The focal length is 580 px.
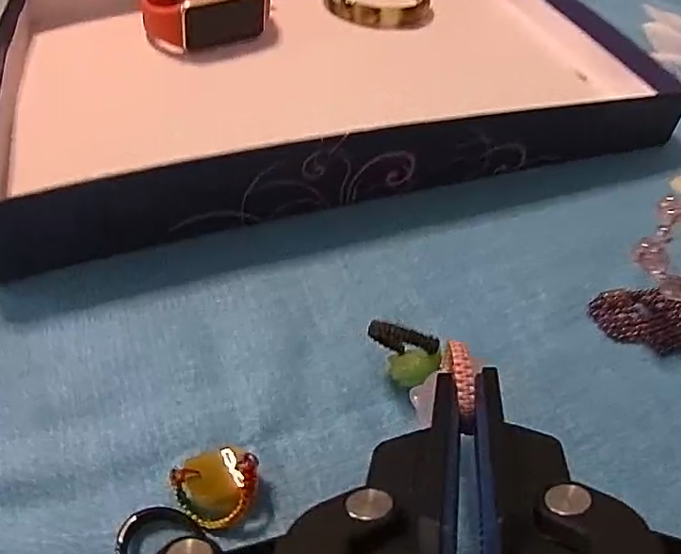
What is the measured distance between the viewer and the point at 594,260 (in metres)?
0.191

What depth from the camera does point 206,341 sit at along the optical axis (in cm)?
16.0

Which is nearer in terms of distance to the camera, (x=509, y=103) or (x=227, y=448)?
(x=227, y=448)

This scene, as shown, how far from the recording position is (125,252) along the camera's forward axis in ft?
0.579

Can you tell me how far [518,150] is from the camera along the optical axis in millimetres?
209

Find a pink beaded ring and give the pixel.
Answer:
(462, 378)

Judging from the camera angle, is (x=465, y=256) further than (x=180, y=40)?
No

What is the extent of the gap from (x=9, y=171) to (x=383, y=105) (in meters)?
0.157

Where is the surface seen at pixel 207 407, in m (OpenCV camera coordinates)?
(-0.036, 0.034, 0.147)

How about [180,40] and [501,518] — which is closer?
[501,518]

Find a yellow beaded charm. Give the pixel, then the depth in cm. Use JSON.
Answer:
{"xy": [216, 477], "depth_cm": 12.6}

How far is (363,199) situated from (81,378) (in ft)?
0.360

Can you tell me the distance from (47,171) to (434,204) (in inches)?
5.77

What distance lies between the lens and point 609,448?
14.5 centimetres

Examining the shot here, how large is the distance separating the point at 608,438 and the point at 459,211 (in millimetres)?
94

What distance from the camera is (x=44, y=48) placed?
25.1cm

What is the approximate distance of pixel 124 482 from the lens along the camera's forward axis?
0.131 m

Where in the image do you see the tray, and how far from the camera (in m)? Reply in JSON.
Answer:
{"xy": [324, 199], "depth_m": 0.192}

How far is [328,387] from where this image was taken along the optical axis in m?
0.154

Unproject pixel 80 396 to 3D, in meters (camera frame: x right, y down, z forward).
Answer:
(-0.072, 0.032, 0.145)
